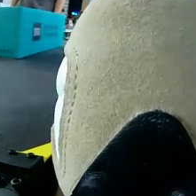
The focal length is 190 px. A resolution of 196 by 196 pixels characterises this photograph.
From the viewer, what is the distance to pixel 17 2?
4.232ft

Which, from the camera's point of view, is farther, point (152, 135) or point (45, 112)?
point (45, 112)

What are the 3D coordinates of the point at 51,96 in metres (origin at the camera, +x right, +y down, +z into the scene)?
(-0.067, -0.001, 0.269)

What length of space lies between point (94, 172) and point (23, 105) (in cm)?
19.7

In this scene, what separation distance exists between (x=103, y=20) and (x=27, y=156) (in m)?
0.066

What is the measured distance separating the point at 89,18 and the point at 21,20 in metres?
0.465

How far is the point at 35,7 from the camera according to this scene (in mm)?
1298

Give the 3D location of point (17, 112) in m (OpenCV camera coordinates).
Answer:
(-0.098, 0.019, 0.212)

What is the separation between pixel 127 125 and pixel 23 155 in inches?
2.08

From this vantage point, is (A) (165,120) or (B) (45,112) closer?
(A) (165,120)

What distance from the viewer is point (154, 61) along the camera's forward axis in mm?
54

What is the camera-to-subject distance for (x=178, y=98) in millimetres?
53

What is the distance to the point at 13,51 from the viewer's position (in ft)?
1.527

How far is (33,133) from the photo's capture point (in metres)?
0.176

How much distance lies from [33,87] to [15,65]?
151 millimetres

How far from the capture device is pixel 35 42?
55.0 centimetres

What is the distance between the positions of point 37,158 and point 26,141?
0.094 meters

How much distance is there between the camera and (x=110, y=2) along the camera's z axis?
0.187 feet

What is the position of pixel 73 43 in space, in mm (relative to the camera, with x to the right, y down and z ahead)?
(-9, -19, 64)

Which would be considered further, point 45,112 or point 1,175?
point 45,112

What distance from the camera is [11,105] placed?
0.225 m
